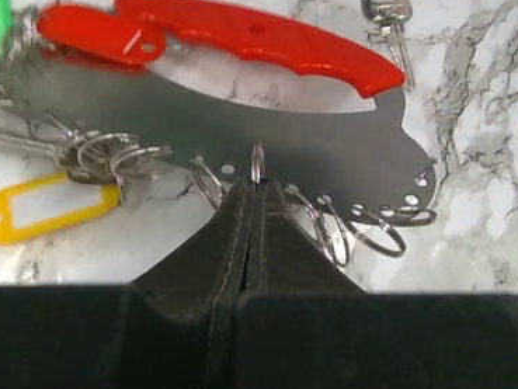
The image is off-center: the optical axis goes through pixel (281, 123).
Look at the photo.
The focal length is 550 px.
Give the position of the red-tagged key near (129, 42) in the camera frame (x right, y down, z forward), in cm. (-5.2, -2.8, 18.9)
